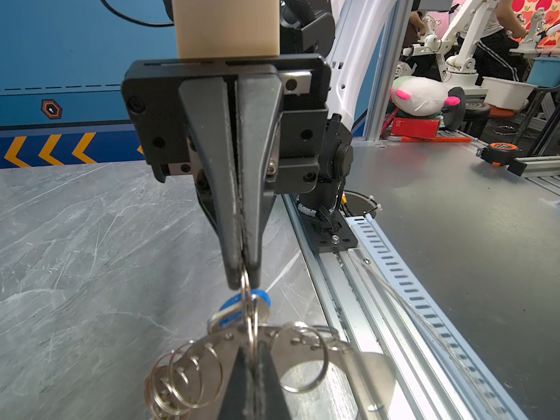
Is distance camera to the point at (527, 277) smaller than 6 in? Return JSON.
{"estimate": false}
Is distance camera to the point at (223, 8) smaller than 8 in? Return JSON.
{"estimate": true}
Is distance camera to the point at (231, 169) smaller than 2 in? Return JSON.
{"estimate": false}
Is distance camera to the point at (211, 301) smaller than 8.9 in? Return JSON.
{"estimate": false}
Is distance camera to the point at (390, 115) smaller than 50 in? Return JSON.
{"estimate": true}
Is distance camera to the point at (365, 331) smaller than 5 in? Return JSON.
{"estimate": false}
